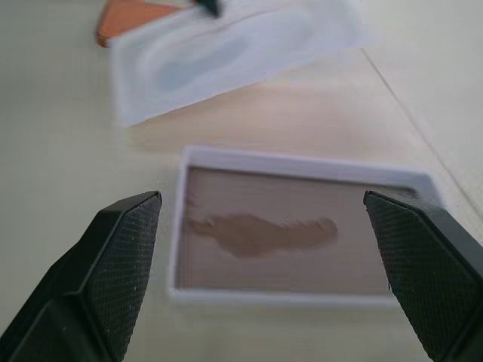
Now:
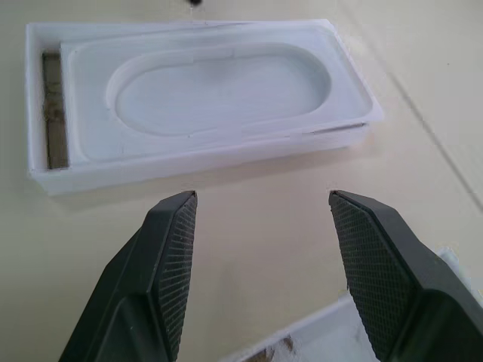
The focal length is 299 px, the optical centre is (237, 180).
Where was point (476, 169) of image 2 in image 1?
out of view
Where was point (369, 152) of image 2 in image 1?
hidden
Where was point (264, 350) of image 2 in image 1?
out of view
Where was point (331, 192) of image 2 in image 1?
on the gripper
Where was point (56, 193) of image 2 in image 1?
hidden
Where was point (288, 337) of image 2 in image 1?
out of view
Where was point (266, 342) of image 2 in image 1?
out of view
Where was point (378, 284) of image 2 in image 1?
on the gripper
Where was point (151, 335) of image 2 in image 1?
on the gripper
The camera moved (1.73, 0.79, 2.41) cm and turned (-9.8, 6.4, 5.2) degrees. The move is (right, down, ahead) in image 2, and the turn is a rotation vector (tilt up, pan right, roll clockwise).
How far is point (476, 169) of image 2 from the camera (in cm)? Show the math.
In image 1: out of view, so can't triangulate
Depth ≈ 22.5 cm
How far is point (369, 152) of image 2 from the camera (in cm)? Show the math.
In image 1: hidden, so can't triangulate
Depth ≈ 20.4 cm
